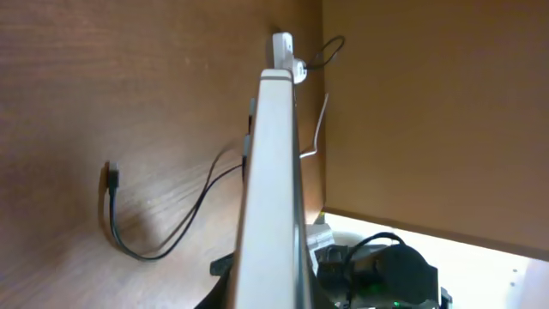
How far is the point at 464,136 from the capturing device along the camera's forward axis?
2.679 ft

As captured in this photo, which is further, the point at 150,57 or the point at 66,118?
the point at 150,57

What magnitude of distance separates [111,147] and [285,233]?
0.273 metres

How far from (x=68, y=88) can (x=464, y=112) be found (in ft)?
3.025

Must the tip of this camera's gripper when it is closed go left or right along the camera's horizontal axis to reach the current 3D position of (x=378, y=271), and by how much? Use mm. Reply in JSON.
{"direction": "right", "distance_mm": 103}

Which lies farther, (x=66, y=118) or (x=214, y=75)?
(x=214, y=75)

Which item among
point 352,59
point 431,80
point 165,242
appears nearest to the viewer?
point 165,242

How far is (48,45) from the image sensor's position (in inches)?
8.93

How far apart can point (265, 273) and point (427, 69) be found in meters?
0.920

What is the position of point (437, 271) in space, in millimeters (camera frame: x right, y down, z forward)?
(167, 120, 283)

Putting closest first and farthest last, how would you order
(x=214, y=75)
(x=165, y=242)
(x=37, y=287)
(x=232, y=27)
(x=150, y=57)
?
(x=37, y=287) < (x=150, y=57) < (x=165, y=242) < (x=214, y=75) < (x=232, y=27)

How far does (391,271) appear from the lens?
0.271 meters

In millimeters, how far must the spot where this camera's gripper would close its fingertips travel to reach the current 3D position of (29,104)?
240

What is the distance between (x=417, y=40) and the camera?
0.807 meters

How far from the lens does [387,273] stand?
0.884 feet

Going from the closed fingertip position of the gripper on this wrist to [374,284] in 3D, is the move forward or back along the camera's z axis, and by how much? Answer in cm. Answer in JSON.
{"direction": "forward", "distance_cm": 18.1}

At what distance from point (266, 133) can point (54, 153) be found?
0.235m

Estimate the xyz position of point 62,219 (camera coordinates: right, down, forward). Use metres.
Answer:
(-0.188, 0.057, 0.244)

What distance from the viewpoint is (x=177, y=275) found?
38.0 cm

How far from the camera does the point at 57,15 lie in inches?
9.10

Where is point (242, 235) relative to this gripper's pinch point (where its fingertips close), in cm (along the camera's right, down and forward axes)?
(-0.7, -1.4, -2.7)

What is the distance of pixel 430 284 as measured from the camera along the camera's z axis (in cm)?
27.2

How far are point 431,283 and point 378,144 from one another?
2.359 feet

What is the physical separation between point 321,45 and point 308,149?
0.354 meters

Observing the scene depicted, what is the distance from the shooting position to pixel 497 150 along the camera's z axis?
0.788m

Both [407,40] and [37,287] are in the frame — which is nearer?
[37,287]

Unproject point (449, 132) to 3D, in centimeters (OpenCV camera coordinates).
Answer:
(52.6, -6.7, 83.2)
